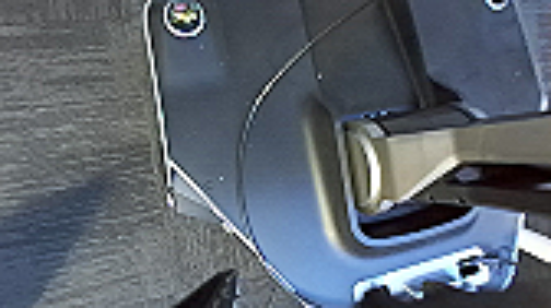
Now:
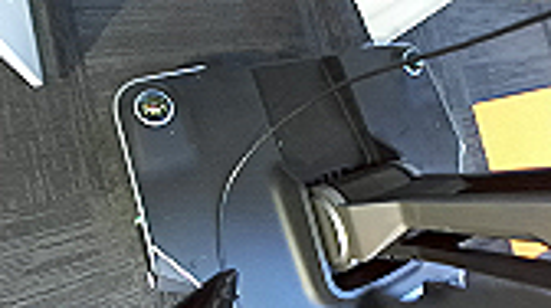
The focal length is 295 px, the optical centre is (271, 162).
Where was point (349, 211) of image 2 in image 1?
[387, 143]
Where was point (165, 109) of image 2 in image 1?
[195, 20]
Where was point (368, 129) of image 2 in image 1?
[427, 70]
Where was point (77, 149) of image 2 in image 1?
[117, 73]
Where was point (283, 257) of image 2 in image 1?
[306, 193]
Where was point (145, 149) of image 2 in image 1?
[172, 61]
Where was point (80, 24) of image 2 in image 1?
out of view
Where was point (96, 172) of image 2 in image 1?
[134, 98]
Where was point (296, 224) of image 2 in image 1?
[325, 160]
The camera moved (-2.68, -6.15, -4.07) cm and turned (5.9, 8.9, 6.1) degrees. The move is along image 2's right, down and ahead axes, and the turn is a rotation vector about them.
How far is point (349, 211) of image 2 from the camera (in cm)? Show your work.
Same point in image 1: (387, 143)
Lens distortion: small
Without the rotation = (387, 143) rotated by (-5.9, -8.9, -6.1) degrees = (336, 164)
Shift in y = 164 - 211 = -47 px
Pixels from centre = 164 - 162 = 2 px
Depth = (focal length · move down - pixels from centre · move ahead) / shift = (295 · (-6.15) - 2 · (-4.07)) / (-47) = (-1814.25 - (-8.14)) / (-47) = -1806.11 / (-47) = 38.4 cm
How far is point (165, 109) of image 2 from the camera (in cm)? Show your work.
Same point in image 1: (195, 20)
Lens distortion: small
Without the rotation = (195, 20) rotated by (-5.9, -8.9, -6.1) degrees = (135, 60)
Shift in y = 60 - 109 = -49 px
Pixels from centre = 60 - 162 = -102 px
Depth = (focal length · move down - pixels from centre · move ahead) / shift = (295 · (-6.15) - (-102) · (-4.07)) / (-49) = (-1814.25 - 415.14) / (-49) = -2229.39 / (-49) = 45.5 cm
